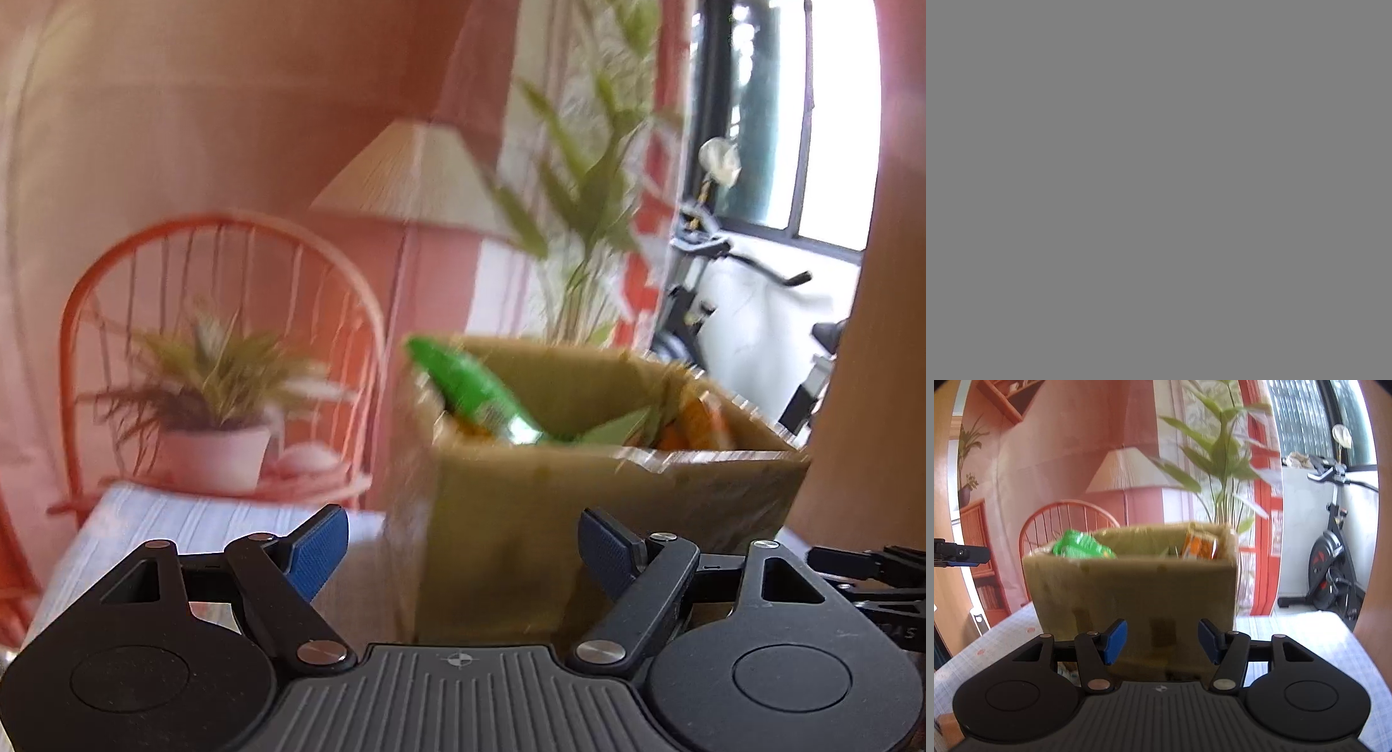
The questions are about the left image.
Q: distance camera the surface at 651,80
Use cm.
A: 61.5 cm
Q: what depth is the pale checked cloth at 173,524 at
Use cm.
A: 41.1 cm
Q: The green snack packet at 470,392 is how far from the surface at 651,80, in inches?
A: 26.3 in
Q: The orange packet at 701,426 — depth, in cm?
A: 34.8 cm
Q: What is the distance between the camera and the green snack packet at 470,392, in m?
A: 0.293 m
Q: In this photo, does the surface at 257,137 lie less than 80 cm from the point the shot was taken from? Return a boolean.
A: true
